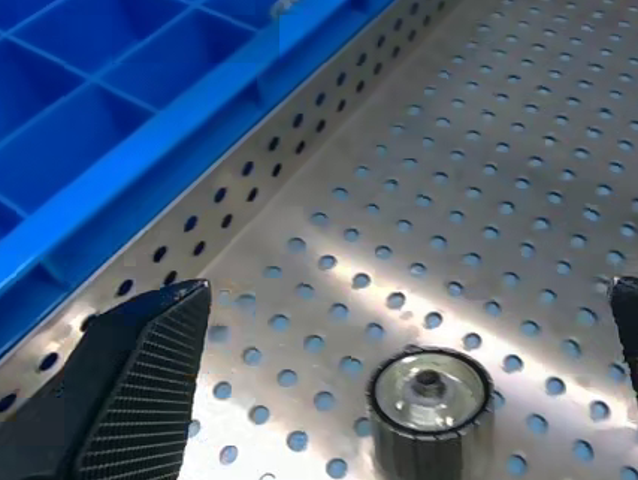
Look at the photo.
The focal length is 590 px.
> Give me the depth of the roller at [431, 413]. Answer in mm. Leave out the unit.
184
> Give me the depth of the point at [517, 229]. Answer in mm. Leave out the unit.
264
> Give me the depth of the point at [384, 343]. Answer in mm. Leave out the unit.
231
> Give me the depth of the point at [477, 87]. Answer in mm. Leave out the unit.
319
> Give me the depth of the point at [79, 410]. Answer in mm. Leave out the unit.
64
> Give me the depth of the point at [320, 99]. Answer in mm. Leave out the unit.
270
